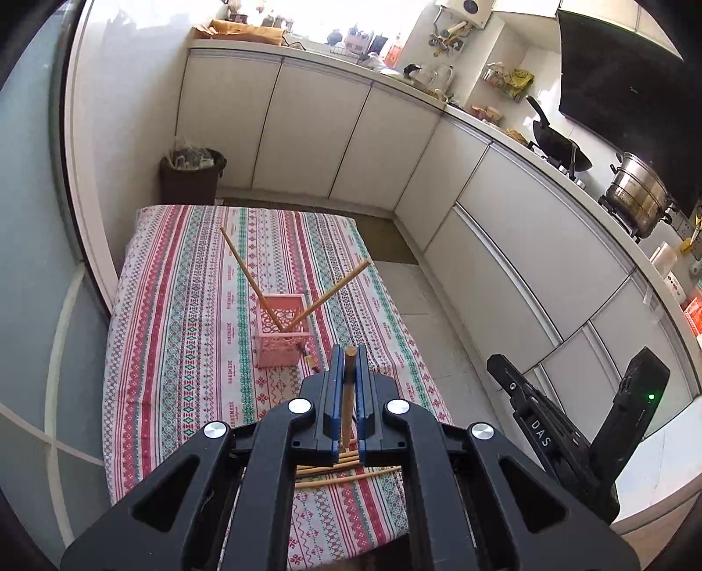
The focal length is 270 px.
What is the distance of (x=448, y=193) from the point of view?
111.1 cm

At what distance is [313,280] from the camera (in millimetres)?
581

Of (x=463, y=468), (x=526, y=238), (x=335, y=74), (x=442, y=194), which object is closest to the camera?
(x=463, y=468)

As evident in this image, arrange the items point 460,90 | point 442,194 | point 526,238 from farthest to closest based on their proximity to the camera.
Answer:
1. point 460,90
2. point 442,194
3. point 526,238

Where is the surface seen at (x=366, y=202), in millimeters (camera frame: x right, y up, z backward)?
(84, 465, -1439)

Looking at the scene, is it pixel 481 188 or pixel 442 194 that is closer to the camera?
pixel 481 188

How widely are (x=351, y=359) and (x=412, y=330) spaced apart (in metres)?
0.957

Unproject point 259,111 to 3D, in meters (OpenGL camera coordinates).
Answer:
(-0.382, 0.730, -0.908)

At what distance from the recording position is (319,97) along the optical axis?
928mm

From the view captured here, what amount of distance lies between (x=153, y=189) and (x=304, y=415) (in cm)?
106.2

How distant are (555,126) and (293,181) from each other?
147.6 cm

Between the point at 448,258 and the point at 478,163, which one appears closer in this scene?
the point at 478,163

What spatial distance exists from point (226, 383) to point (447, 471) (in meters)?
0.392

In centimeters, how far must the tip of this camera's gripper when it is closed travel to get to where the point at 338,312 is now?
41.4

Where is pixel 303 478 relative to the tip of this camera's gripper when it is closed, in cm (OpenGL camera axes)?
(-6.6, -23.0, -17.4)

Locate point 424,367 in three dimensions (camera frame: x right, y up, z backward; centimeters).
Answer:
(14.6, -16.1, -51.5)

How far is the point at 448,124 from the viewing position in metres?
1.067

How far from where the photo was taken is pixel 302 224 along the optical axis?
69.7cm

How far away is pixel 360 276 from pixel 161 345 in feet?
1.491

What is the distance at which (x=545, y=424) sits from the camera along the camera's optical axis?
115 millimetres

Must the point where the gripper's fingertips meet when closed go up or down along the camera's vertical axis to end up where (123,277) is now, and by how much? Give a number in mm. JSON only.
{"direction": "up", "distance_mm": 53}

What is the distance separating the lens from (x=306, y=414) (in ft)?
0.248

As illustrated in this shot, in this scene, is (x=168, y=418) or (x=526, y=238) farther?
(x=526, y=238)

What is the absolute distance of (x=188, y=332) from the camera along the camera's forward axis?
0.395 meters

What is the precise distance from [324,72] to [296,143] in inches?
13.84

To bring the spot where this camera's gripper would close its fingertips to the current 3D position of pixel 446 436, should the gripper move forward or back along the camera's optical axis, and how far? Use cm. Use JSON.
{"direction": "back", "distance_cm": 5.8}

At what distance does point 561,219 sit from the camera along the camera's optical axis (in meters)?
0.627
